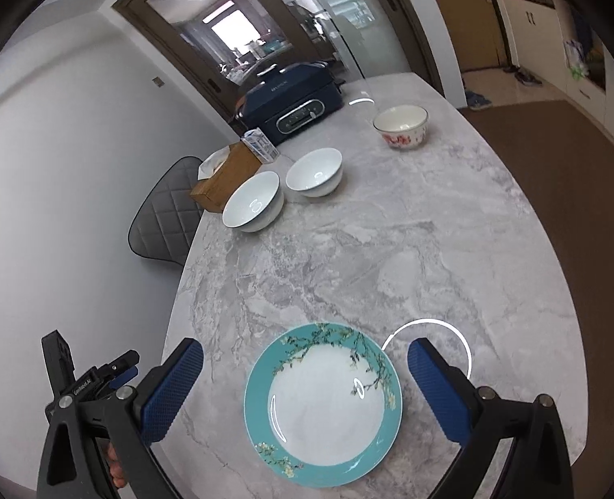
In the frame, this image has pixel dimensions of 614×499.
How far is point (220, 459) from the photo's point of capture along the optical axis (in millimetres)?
287

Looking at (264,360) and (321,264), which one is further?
(321,264)

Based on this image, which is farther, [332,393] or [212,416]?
[212,416]

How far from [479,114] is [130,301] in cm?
259.0

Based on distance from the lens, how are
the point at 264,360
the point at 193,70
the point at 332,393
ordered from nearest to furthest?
the point at 332,393 < the point at 264,360 < the point at 193,70

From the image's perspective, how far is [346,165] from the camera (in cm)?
51.9

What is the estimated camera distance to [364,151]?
519 millimetres

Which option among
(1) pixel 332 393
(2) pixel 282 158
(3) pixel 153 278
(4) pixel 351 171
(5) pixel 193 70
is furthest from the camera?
(5) pixel 193 70

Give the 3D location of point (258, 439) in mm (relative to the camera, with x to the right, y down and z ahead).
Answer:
(-64, 249, 253)

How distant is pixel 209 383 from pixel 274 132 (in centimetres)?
68.3

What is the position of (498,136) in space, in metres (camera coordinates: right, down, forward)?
(1.364, -0.846, 1.257)

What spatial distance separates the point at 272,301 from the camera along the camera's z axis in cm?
41.7

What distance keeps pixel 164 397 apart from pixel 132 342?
3.257 feet

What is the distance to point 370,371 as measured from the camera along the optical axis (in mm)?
263

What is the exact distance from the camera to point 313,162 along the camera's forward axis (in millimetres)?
501

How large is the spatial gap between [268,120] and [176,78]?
1391 millimetres

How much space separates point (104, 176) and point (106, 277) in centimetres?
46.3

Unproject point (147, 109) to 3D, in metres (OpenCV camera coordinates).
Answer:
(-0.951, -0.871, 1.102)

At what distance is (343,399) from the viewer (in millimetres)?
269

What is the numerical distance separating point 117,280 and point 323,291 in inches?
35.30

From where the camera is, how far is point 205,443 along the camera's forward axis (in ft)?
1.03

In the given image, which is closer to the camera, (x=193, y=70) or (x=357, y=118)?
(x=357, y=118)

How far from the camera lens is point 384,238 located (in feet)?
1.23
